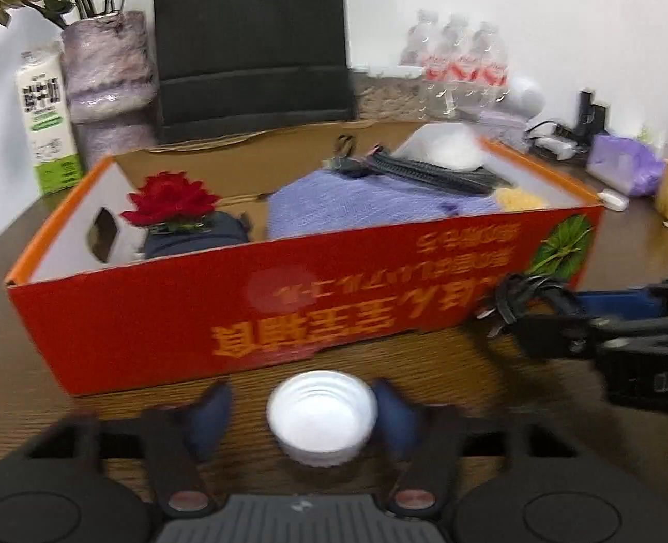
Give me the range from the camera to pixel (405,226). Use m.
About 0.158 meters.

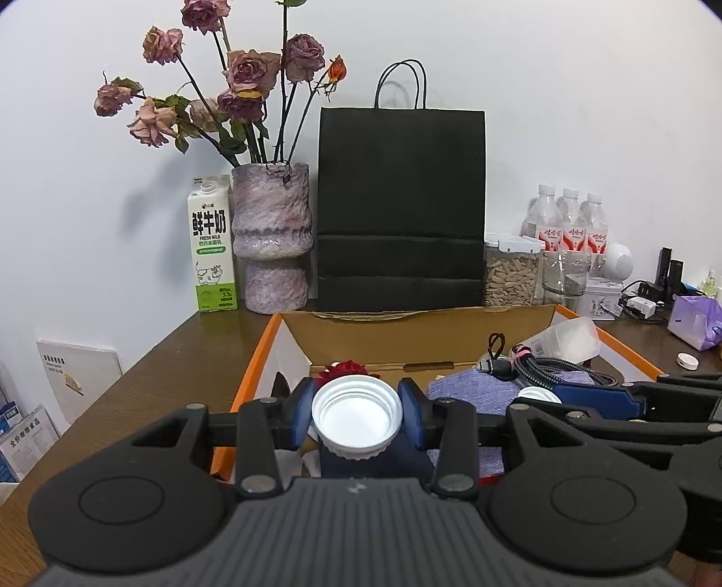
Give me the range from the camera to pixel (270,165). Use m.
About 0.456 meters.

